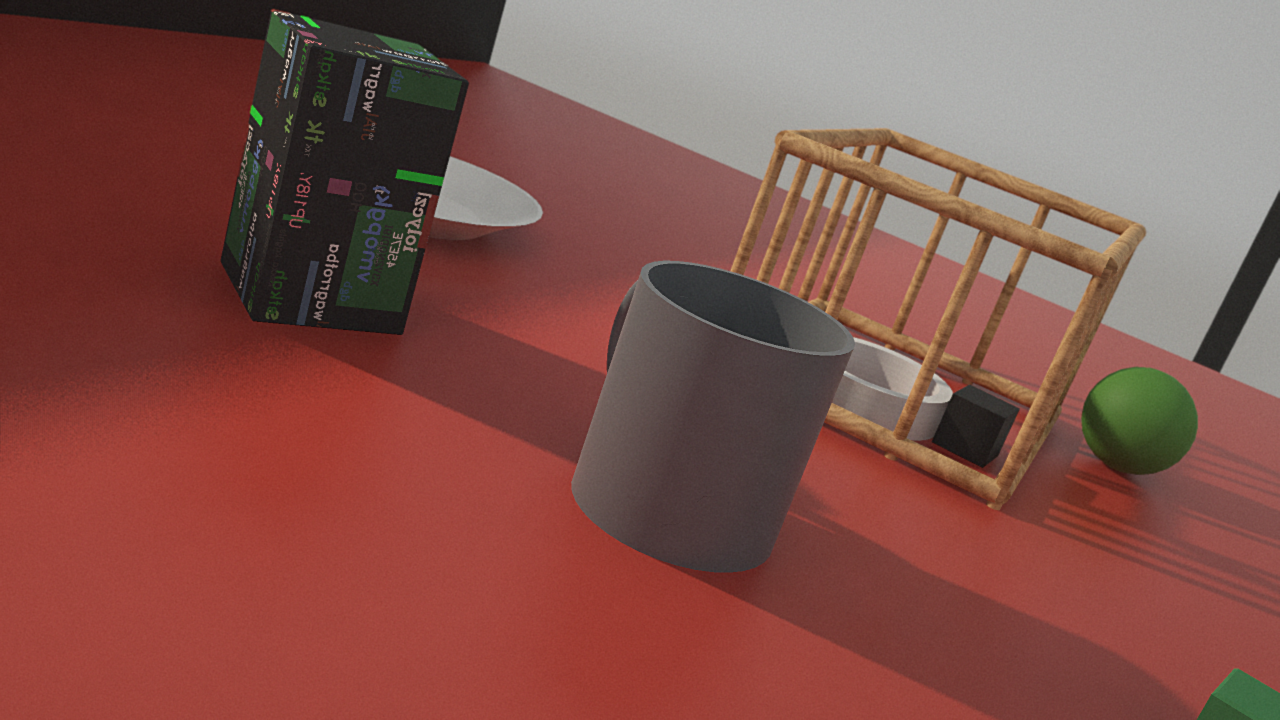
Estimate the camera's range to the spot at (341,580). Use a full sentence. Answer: The camera's distance to the spot at (341,580) comes out to 38.1 cm.
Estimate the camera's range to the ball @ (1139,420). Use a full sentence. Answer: The camera's distance to the ball @ (1139,420) comes out to 70.7 cm.
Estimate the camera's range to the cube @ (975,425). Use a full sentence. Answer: The camera's distance to the cube @ (975,425) comes out to 66.9 cm.
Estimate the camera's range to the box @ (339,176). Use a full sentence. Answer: The camera's distance to the box @ (339,176) comes out to 53.2 cm.
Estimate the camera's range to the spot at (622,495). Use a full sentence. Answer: The camera's distance to the spot at (622,495) comes out to 45.8 cm.
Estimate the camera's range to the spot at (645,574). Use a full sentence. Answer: The camera's distance to the spot at (645,574) comes out to 44.5 cm.
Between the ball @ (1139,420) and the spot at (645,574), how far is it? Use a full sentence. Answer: The real-world distance between the spot at (645,574) and the ball @ (1139,420) is approximately 39.7 cm.
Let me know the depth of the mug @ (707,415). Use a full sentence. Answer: The camera's distance to the mug @ (707,415) comes out to 43.7 cm.
